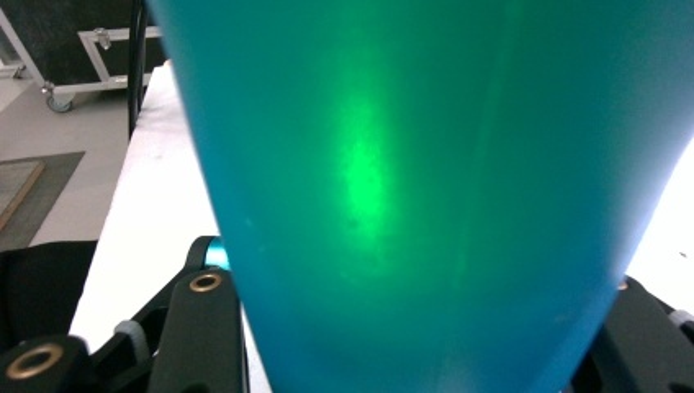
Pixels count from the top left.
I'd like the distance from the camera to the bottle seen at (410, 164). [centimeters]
4.4 centimeters
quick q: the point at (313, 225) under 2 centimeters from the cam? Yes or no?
no
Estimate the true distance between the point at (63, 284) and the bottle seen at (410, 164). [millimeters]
308 millimeters
